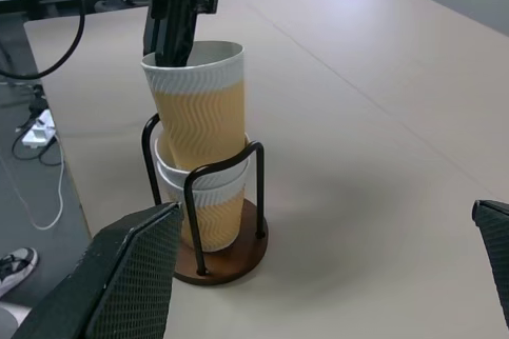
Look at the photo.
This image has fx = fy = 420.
How long is the cup at (199,97) in actual size? [millimetres] Just the number. 84
Across, is the cup at (199,97) bigger than 40 mm? Return a boolean. True
The holder is how far from the camera? [millimetres] Just the number. 350
Compute the depth of the cup at (199,97) in camera coordinates. [millimetres] Just the number. 260
